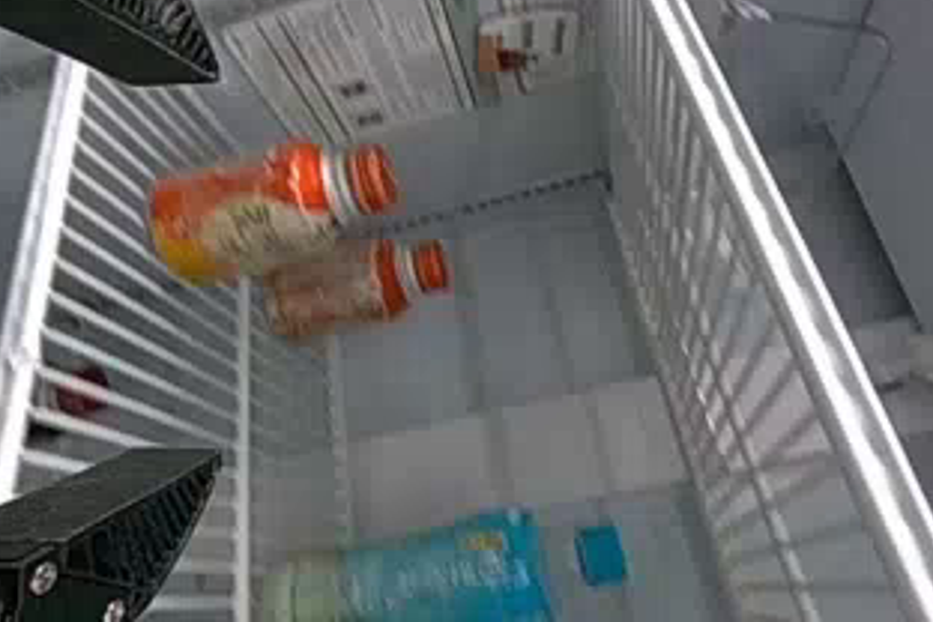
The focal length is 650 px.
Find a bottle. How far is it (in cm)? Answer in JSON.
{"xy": [249, 216], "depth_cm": 33.9}
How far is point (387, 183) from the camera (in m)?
0.354
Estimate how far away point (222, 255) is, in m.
0.348
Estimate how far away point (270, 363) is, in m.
0.502
